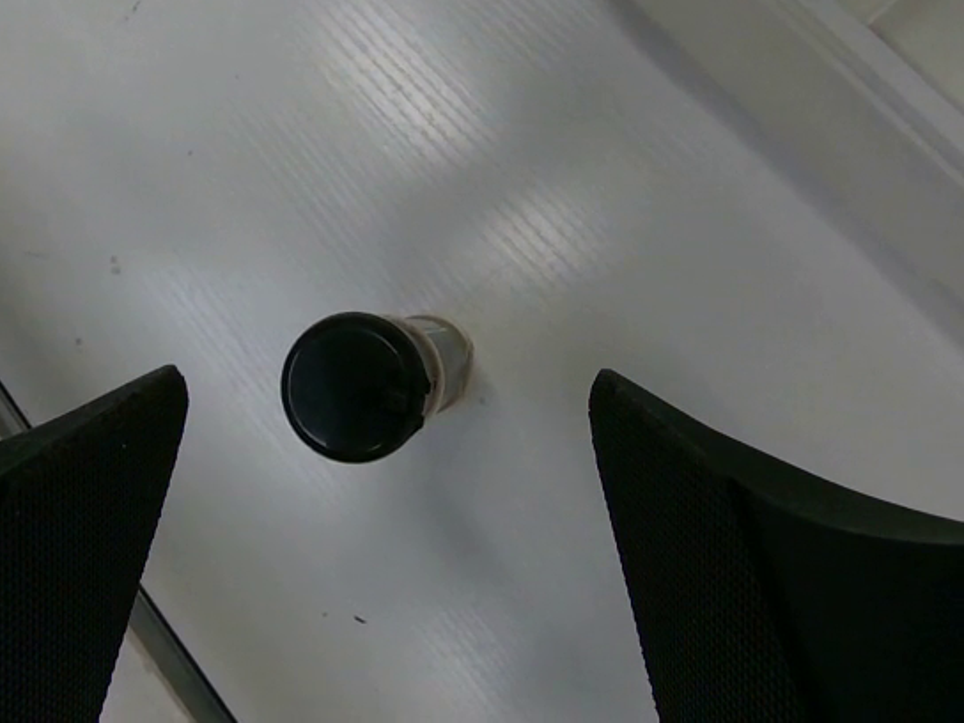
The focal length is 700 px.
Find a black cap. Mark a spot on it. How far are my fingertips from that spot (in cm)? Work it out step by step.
Where the fingertips would meet: pixel (385, 382), depth ≈ 14.9 cm
Black cap: pixel (355, 378), depth ≈ 18.5 cm
Ahead = object depth − fingertip depth = 18.5 − 14.9 = 3.6 cm
Right of the fingertips ≈ -0.9 cm
Down from the fingertips ≈ 0.4 cm
Straight-line distance = √(ahead² + right² + down²) = √(3.6² + (-0.9)² + 0.4²) = 3.7 cm
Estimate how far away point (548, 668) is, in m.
0.27
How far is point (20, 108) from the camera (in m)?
0.34
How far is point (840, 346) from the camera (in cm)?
25.3
